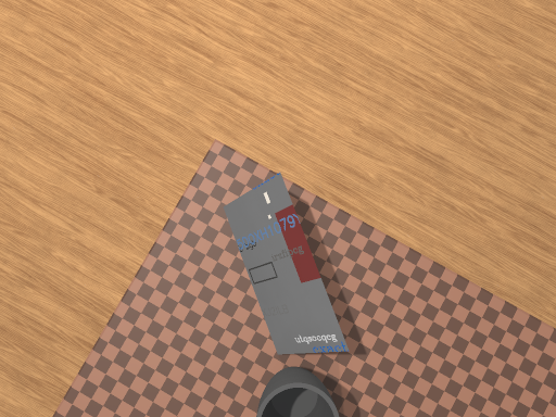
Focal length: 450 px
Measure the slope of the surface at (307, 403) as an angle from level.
1 deg
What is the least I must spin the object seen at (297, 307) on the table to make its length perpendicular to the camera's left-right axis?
22 deg
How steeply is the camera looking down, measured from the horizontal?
85 deg
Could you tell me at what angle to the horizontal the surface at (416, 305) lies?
0 deg
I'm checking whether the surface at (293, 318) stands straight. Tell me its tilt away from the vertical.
37 deg
